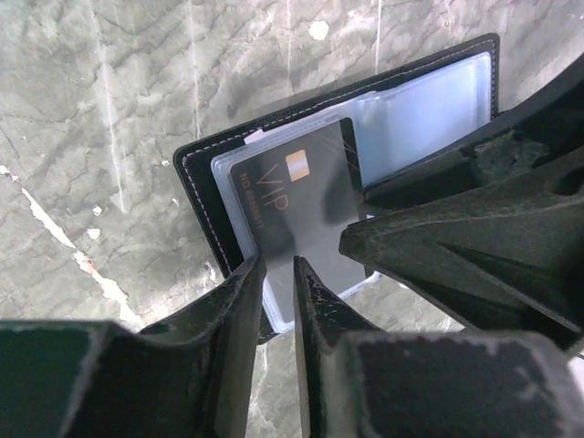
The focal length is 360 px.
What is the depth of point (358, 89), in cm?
14.4
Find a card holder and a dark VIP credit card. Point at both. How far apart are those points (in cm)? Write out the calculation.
Card holder: at (408, 111), depth: about 15.3 cm
Dark VIP credit card: at (297, 189), depth: about 14.2 cm
Difference across the image: about 5.9 cm
Depth difference = 15.3 - 14.2 = 1.1 cm
Total distance = sqrt(difference across the image^2 + depth difference^2) = sqrt(5.9^2 + 1.1^2) = 6.0 cm
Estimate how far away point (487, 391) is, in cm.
3.2
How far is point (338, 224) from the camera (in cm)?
15.8
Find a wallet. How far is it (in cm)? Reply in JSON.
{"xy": [275, 184], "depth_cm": 13.8}
